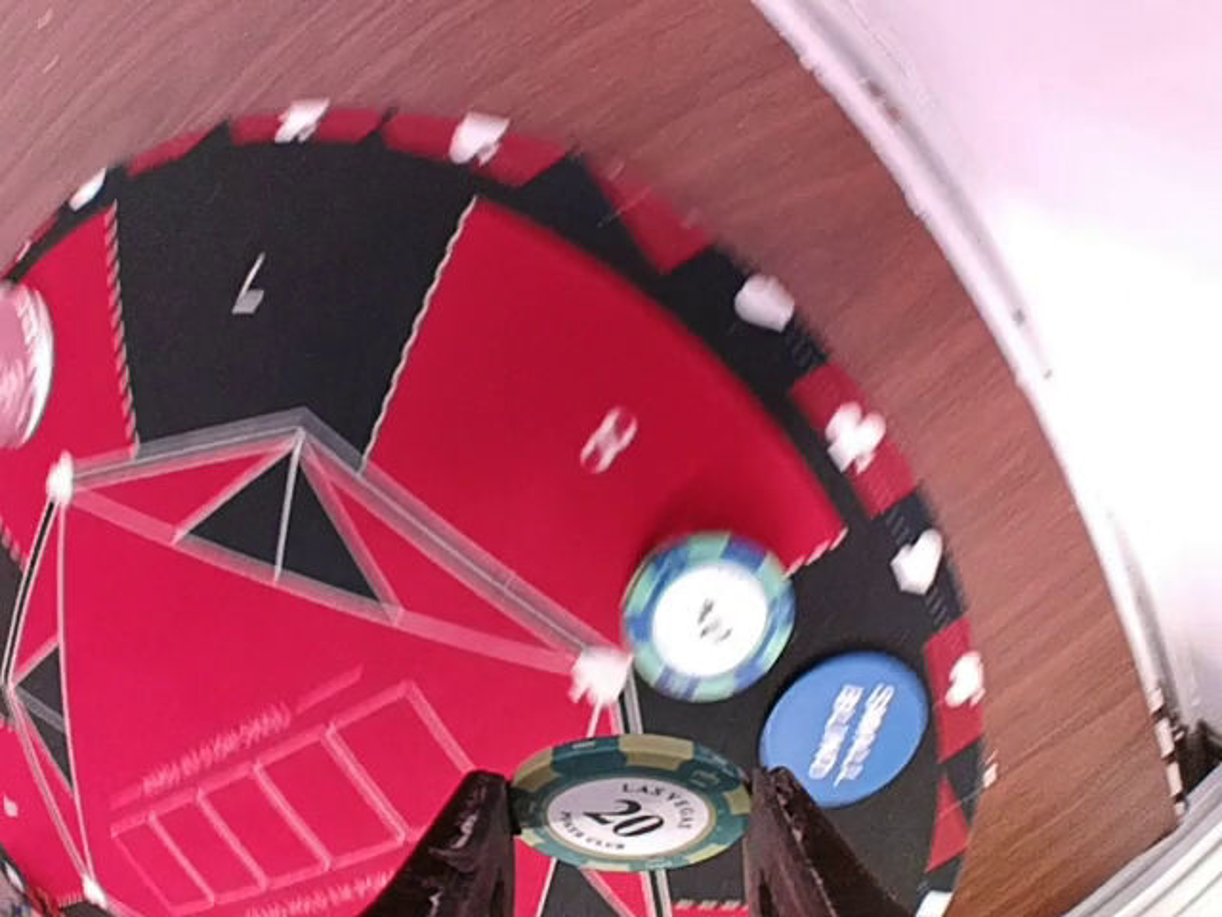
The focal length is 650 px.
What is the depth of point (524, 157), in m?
0.162
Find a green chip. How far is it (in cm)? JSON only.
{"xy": [632, 805], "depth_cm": 8.8}
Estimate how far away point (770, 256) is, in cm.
16.4
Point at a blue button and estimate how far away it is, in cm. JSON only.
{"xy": [844, 726], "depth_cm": 16.6}
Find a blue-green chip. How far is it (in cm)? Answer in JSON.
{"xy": [709, 616], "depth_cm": 15.0}
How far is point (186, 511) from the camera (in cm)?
17.2
